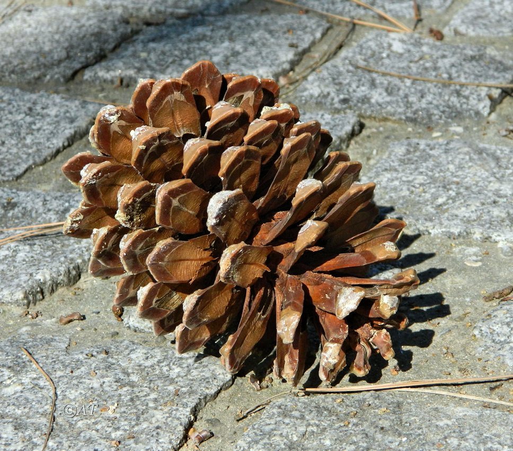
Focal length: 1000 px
Q: In the real world, how wide is the pine cone at (237, 222)? Roughly is fine. Don't use digits.
A: Eight centimetres
Q: how long the pine cone at (237, 222) in real life
Roughly is fine. Don't use digits.
A: Twelve centimetres
